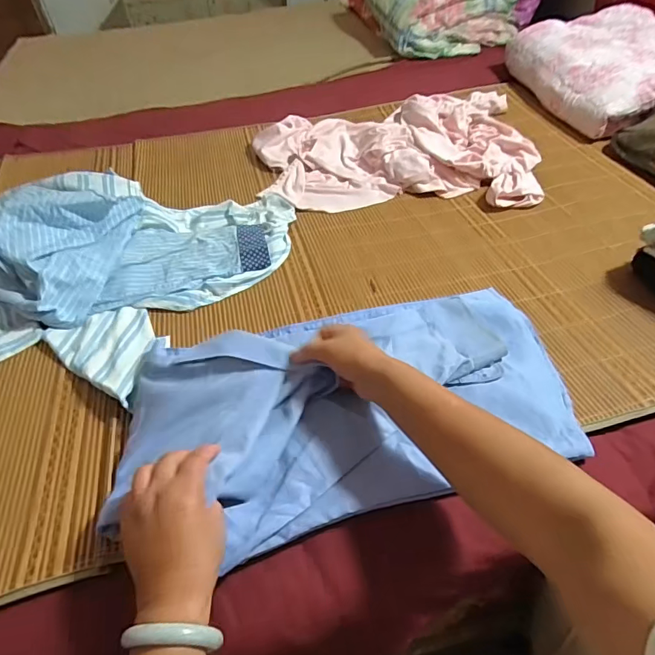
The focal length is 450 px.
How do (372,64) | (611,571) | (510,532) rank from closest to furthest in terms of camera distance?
1. (611,571)
2. (510,532)
3. (372,64)

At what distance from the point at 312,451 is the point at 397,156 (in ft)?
2.228

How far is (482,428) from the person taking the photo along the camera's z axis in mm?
392

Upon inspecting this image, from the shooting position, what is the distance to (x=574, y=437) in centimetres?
48.9

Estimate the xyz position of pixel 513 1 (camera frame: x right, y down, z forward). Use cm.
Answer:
(57.7, -100.9, 140.0)

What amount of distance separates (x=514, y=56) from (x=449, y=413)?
121.9cm

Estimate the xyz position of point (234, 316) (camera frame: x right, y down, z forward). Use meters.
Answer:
(-0.138, -0.016, 0.675)

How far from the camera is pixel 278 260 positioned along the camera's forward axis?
0.750 meters

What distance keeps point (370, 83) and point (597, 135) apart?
0.631m

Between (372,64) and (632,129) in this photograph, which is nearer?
(632,129)

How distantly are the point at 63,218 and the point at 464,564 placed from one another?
755 millimetres

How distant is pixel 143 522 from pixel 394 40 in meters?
1.488

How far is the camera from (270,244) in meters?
0.762

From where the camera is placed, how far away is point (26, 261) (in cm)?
64.3

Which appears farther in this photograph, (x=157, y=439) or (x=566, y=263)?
(x=566, y=263)

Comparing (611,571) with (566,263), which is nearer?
(611,571)

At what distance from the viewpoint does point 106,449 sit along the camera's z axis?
0.514 meters

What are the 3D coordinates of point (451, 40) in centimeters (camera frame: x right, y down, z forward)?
(37.6, -87.4, 137.7)

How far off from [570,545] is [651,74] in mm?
1103

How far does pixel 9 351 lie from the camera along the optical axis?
62.3cm

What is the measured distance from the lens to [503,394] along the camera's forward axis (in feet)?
1.798

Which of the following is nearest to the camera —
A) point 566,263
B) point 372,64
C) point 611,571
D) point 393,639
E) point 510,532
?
point 611,571

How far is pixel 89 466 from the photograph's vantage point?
0.502 metres
